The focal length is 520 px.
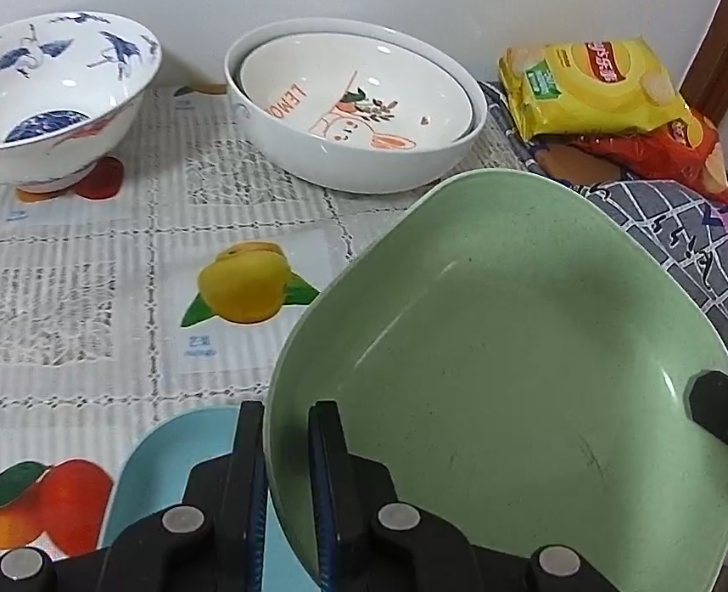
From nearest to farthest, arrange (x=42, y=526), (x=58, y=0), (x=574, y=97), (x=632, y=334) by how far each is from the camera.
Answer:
(x=632, y=334), (x=42, y=526), (x=58, y=0), (x=574, y=97)

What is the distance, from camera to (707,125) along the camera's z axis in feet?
1.51

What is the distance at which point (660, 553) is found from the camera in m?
0.14

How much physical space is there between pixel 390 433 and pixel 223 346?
158 millimetres

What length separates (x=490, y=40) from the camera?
19.17 inches

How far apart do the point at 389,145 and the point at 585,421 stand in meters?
0.29

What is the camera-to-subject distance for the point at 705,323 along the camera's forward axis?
15.4 centimetres

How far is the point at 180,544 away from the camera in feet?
0.23

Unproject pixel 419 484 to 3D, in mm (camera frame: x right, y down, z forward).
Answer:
(17, 54, 143)

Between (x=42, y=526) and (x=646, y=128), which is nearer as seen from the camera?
(x=42, y=526)

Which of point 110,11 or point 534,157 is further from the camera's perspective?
point 534,157

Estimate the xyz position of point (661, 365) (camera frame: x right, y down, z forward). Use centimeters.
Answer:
(11.0, 2.5, 16.8)

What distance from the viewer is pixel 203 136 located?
15.26 inches

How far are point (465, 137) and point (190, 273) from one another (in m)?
0.20

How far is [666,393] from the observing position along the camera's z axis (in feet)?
0.54

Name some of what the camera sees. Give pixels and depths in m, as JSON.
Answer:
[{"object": "green square plate", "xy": [515, 367], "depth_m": 0.167}, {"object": "blue-patterned bowl", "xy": [40, 104], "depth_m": 0.342}, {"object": "white lemon-print bowl", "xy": [354, 112], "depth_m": 0.421}]

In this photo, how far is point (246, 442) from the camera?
0.325 ft

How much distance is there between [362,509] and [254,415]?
0.04 meters
